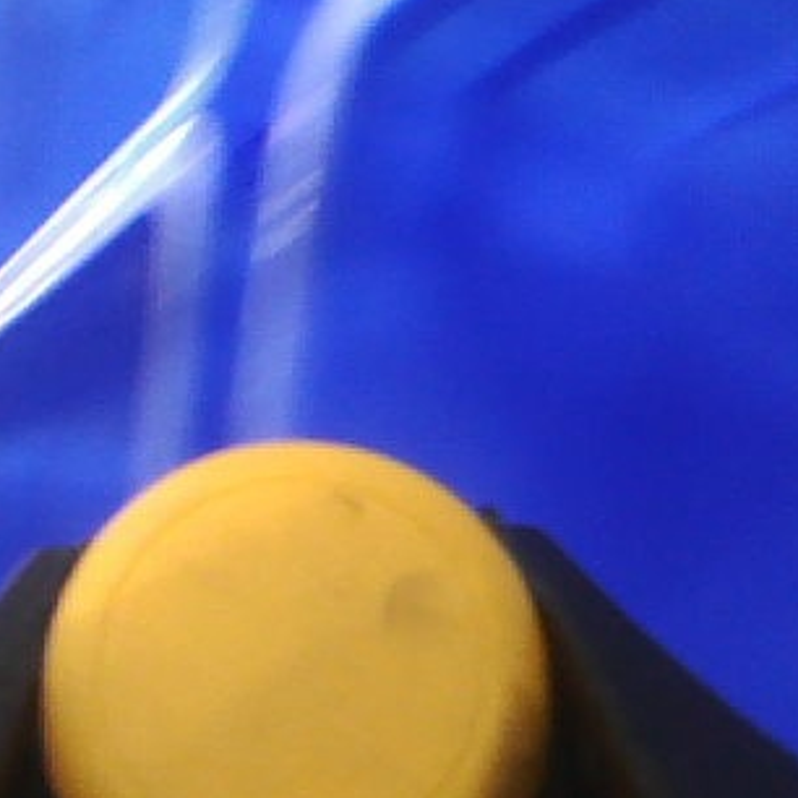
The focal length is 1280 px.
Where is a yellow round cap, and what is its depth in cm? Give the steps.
Location: (298, 663)
Edges: (45, 689), (546, 689)
Apparent size = 546 - 45 = 501 px
Physical size ≈ 3.5 cm
Distance from the camera = focal length * physical size / apparent size = 1280 * 3.5 / 501 = 8.9 cm
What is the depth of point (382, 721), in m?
0.087
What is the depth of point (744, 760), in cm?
7.7
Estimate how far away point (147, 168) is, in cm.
34.2
